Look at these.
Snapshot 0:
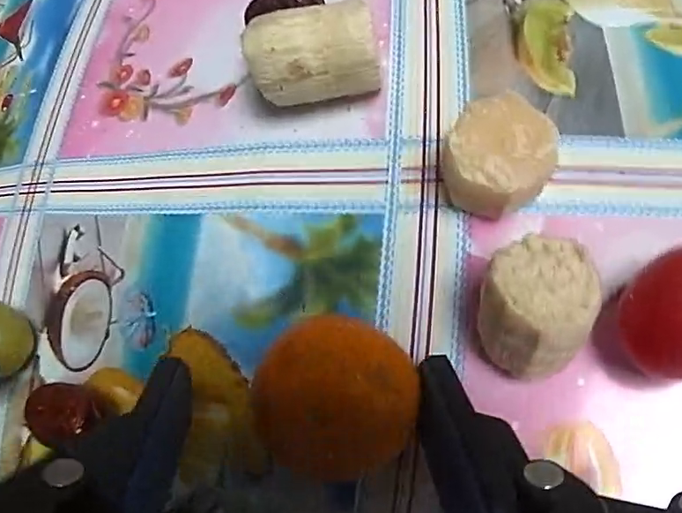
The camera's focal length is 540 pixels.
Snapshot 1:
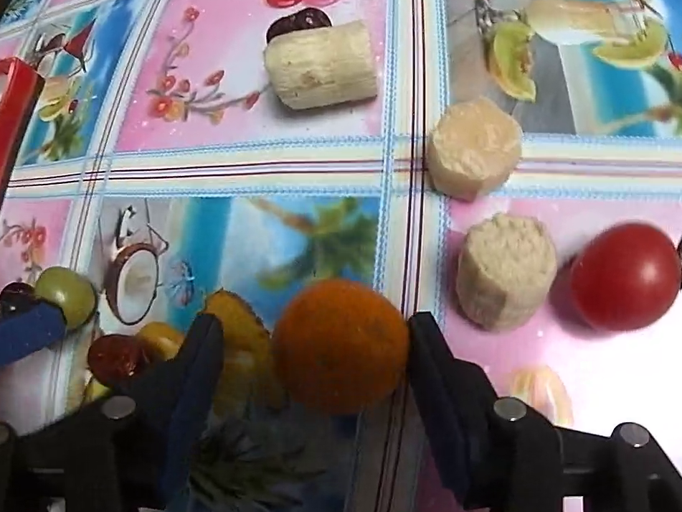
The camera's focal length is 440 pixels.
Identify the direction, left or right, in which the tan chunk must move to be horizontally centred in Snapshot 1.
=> left
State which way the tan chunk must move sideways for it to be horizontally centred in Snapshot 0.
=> left
